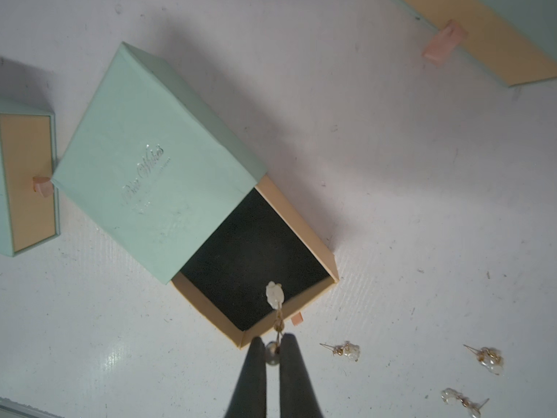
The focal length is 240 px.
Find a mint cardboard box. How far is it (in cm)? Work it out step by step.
Location: (156, 170)
Edge pixels: (90, 102), (291, 315)
Size in the image = √((291 - 90)² + (315 - 102)²) = 293 px
Actual size ≈ 17.1 cm
Distance = focal length · actual size / size in the image = 240 · 17.1 / 293 = 14.0 cm
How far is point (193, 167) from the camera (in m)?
0.131
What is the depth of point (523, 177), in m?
0.144
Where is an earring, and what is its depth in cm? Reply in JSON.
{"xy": [491, 359], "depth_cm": 17.9}
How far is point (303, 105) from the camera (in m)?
0.148
